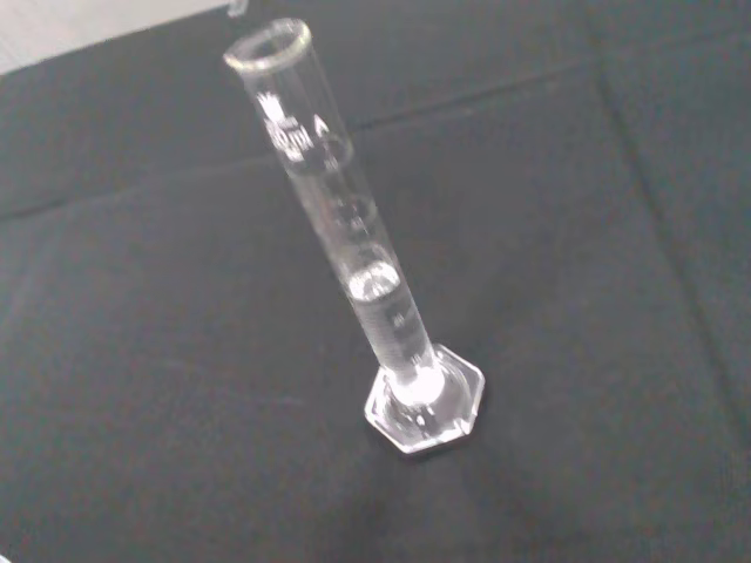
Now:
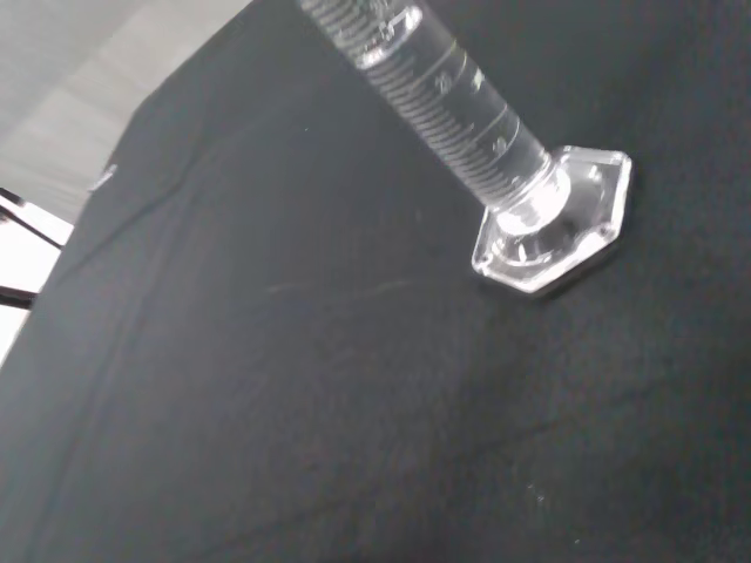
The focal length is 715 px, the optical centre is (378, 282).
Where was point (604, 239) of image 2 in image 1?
[461, 431]
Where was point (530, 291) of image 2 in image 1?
[405, 452]
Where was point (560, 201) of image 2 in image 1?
[438, 395]
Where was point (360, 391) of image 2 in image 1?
[254, 488]
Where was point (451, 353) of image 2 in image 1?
[336, 480]
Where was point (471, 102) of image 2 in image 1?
[410, 332]
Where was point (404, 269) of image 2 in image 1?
[302, 392]
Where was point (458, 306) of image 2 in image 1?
[345, 442]
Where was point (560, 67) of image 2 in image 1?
[445, 271]
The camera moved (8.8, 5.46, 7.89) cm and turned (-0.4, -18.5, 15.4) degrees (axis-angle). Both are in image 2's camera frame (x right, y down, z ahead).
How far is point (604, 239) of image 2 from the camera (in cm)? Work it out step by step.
Same point in image 1: (461, 431)
Lens distortion: small
Corrected for the turn = (461, 431) rotated by (0.4, 18.5, -15.4) degrees = (752, 378)
Disparity in x = 752 - 604 = 148 px
Pixels from centre = 752 - 378 = 374 px
Depth = (focal length * move right - pixels from centre * move ahead) / disparity = (715 * 8.8 - 374 * 7.89) / 148 = (6292 - 2950.86) / 148 = 3341.14 / 148 = 22.6 cm
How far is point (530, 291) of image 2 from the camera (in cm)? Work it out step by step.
Same point in image 1: (405, 452)
Lens distortion: small
Corrected for the turn = (405, 452) rotated by (0.4, 18.5, -15.4) degrees = (693, 413)
Disparity in x = 693 - 530 = 163 px
Pixels from centre = 693 - 378 = 315 px
Depth = (focal length * move right - pixels from centre * move ahead) / disparity = (715 * 8.8 - 315 * 7.89) / 163 = (6292 - 2485.35) / 163 = 3806.65 / 163 = 23.4 cm
